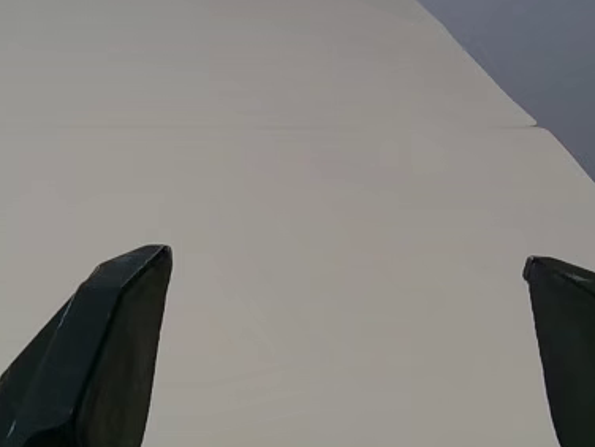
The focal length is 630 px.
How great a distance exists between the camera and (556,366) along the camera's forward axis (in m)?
0.109

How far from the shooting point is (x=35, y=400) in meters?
0.074

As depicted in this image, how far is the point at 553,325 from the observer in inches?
4.34

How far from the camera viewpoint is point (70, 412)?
0.073 metres

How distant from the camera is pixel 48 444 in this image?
71 mm

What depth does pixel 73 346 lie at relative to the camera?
0.082m

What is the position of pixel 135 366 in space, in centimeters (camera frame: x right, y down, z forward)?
(-2.5, 2.2, 9.7)

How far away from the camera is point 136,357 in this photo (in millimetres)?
98

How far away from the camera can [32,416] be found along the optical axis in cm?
7.2

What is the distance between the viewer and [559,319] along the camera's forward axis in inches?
4.26

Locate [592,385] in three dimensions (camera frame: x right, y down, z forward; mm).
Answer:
(46, 25, 96)
